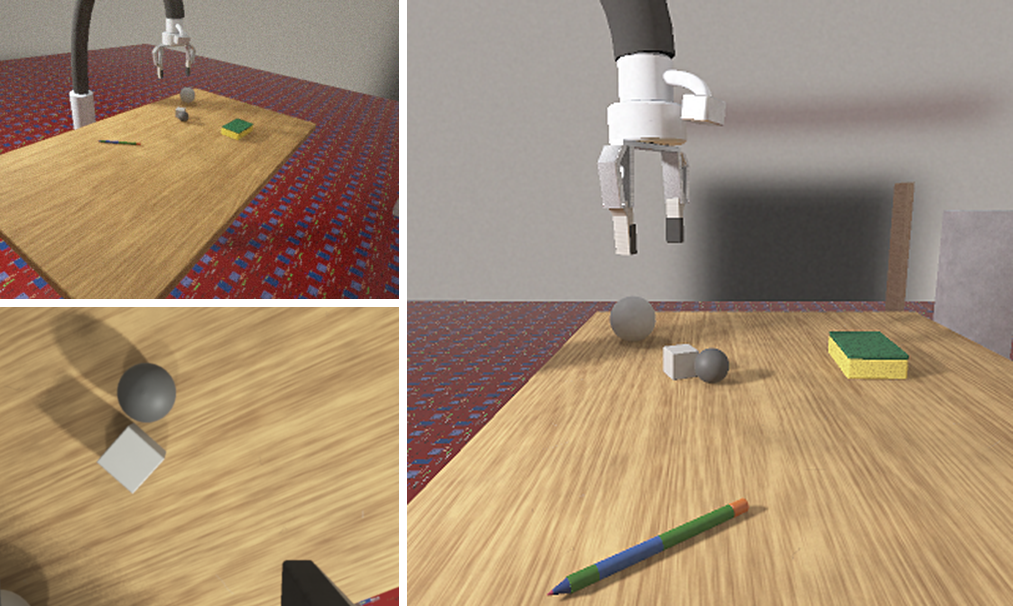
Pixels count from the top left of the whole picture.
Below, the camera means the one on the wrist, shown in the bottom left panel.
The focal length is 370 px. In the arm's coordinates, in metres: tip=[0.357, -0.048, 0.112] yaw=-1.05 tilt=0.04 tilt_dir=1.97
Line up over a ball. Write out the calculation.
Ball: pixel (146, 392)
Where the gripper would land: (163, 483)
Error right in the image ≈ -0.009 m
Error up in the image ≈ 0.067 m
Image right, in the arm's axes = (cos(yaw), sin(yaw)) = (cos(-1.05), sin(-1.05)) = (0.498, -0.867)
Image up, in the arm's axes = (-sin(yaw), cos(yaw)) = (0.867, 0.498)
Move = error right · image right + error up · image up = -0.009 · (0.498, -0.867) + 0.067 · (0.867, 0.498) = (0.054, 0.041) m
New position = tip + move = (0.357, -0.048) + (0.054, 0.041) = (0.411, -0.007) m
Distance to move = √(0.054² + 0.041²) = 0.068 m
Lined up before moving (within 0.02 m)? 0.068 ≥ 0.02, so no
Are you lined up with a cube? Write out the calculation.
Cube: pixel (132, 457)
Where the gripper would land: (163, 483)
Error right in the image ≈ -0.019 m
Error up in the image ≈ 0.025 m
Image right, in the arm's axes = (cos(yaw), sin(yaw)) = (cos(-1.05), sin(-1.05)) = (0.498, -0.867)
Image up, in the arm's axes = (-sin(yaw), cos(yaw)) = (0.867, 0.498)
Move = error right · image right + error up · image up = -0.019 · (0.498, -0.867) + 0.025 · (0.867, 0.498) = (0.012, 0.029) m
New position = tip + move = (0.357, -0.048) + (0.012, 0.029) = (0.369, -0.019) m
Distance to move = √(0.012² + 0.029²) = 0.031 m
Lined up (within 0.02 m)? 0.031 ≥ 0.02, so no
